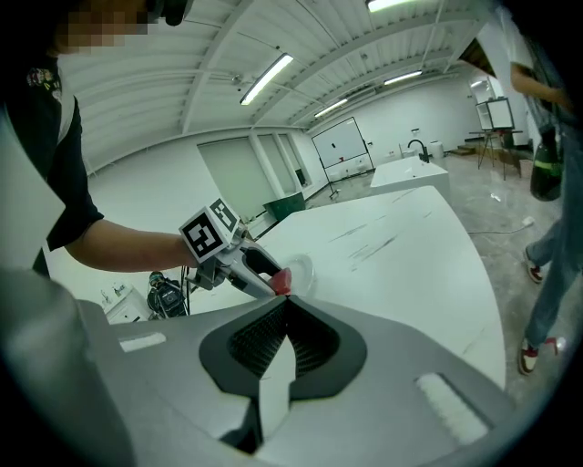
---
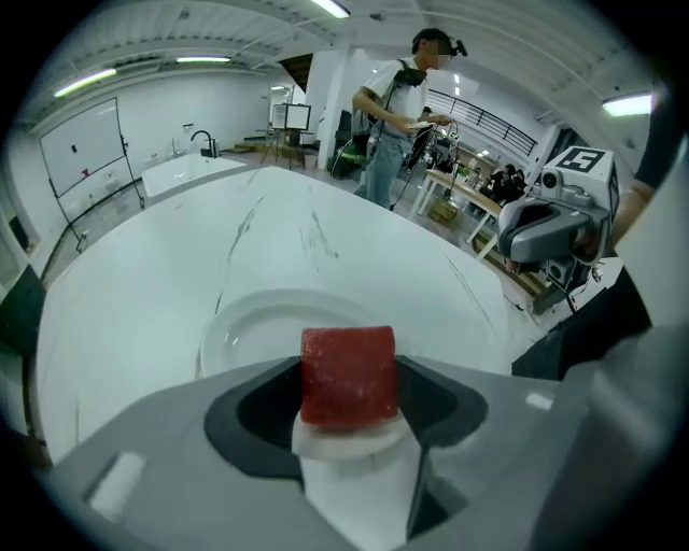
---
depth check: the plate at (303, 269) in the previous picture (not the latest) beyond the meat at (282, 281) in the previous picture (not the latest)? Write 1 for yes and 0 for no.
1
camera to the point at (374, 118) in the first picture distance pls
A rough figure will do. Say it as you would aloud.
three hundred sixty-five centimetres
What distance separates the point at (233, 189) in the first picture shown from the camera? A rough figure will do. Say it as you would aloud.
three hundred nine centimetres
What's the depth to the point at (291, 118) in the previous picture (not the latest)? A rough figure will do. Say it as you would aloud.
four hundred twenty-three centimetres
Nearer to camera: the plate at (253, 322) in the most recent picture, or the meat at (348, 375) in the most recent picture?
the meat
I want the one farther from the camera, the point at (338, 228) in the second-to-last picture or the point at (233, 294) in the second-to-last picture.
the point at (338, 228) in the second-to-last picture
